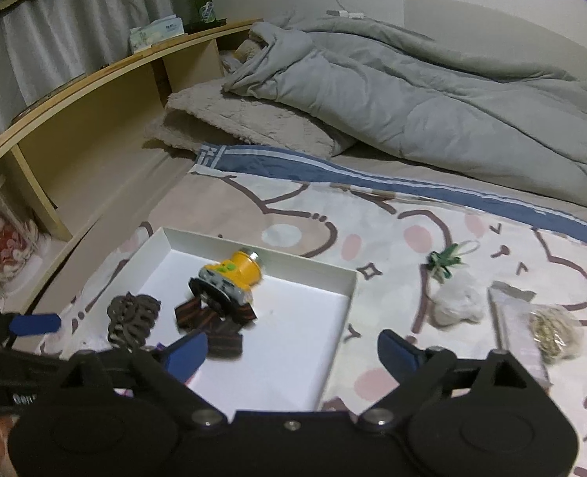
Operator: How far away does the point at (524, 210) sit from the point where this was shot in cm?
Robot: Maybe 43.2 cm.
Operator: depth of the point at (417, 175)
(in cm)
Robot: About 58.4 cm from the camera.
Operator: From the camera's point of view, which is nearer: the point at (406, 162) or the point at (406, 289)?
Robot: The point at (406, 289) is in front.
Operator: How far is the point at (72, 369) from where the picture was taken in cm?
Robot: It's 6.0 cm away.
